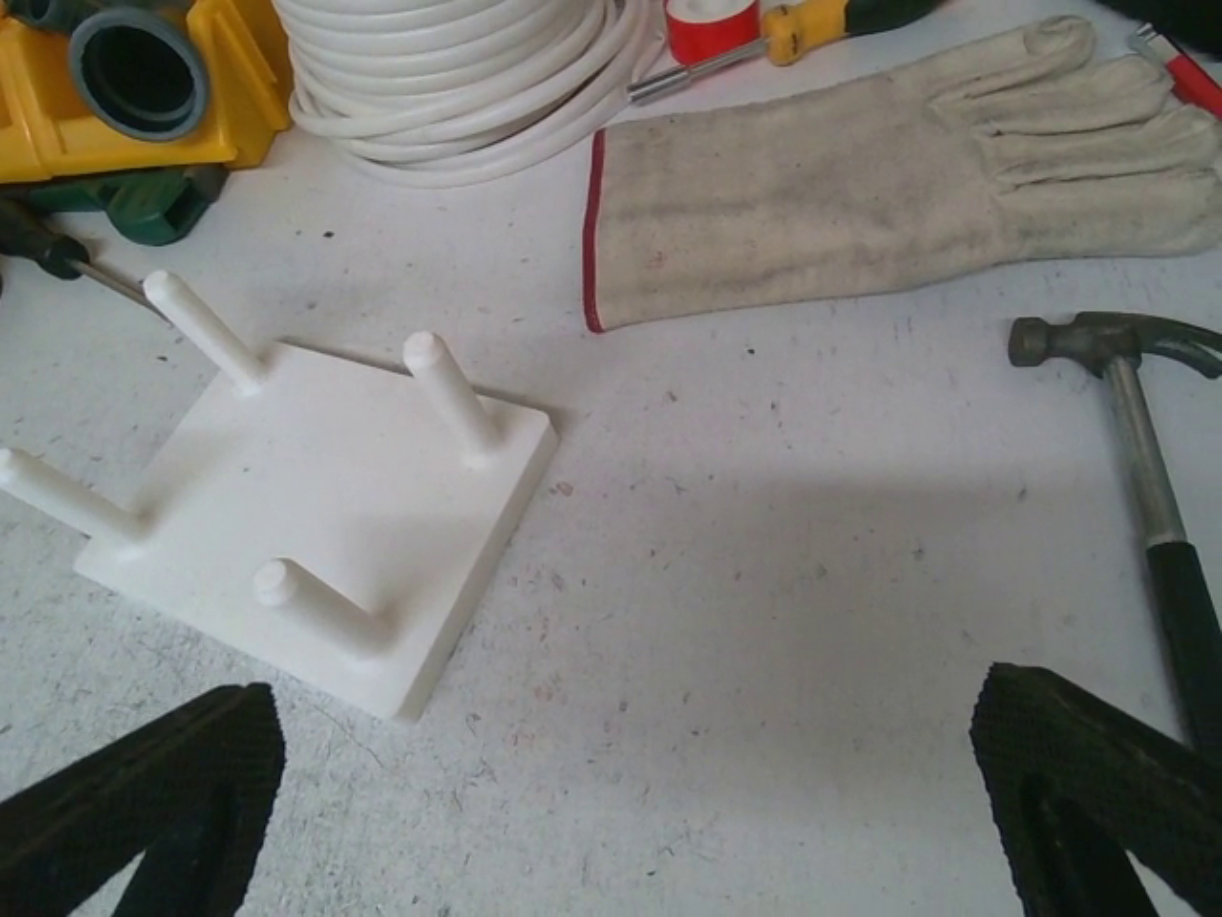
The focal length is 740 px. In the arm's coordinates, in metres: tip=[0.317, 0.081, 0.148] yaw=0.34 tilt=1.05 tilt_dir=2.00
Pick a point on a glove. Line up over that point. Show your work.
Glove: at (898, 153)
Where the gripper would land: (696, 832)
Error right in the image ≈ 0.100 m
Error up in the image ≈ 0.247 m
Image right, in the arm's axes = (cos(yaw), sin(yaw)) = (cos(0.34), sin(0.34)) = (0.943, 0.333)
Image up, in the arm's axes = (-sin(yaw), cos(yaw)) = (-0.333, 0.943)
Move = error right × image right + error up × image up = 0.100 × (0.943, 0.333) + 0.247 × (-0.333, 0.943) = (0.012, 0.266) m
Target = tip + move = (0.317, 0.081) + (0.012, 0.266) = (0.329, 0.347) m
Distance to move = √(0.012² + 0.266²) = 0.266 m
Lined up before moving (within 0.02 m)? 0.266 ≥ 0.02, so no
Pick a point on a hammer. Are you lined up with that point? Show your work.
Hammer: at (1144, 497)
Where the gripper would land: (696, 832)
Error right in the image ≈ 0.144 m
Error up in the image ≈ 0.089 m
Image right, in the arm's axes = (cos(yaw), sin(yaw)) = (cos(0.34), sin(0.34)) = (0.943, 0.333)
Image up, in the arm's axes = (-sin(yaw), cos(yaw)) = (-0.333, 0.943)
Move = error right × image right + error up × image up = 0.144 × (0.943, 0.333) + 0.089 × (-0.333, 0.943) = (0.106, 0.132) m
Target = tip + move = (0.317, 0.081) + (0.106, 0.132) = (0.423, 0.213) m
Distance to move = √(0.106² + 0.132²) = 0.169 m
Lined up (within 0.02 m)? 0.169 ≥ 0.02, so no
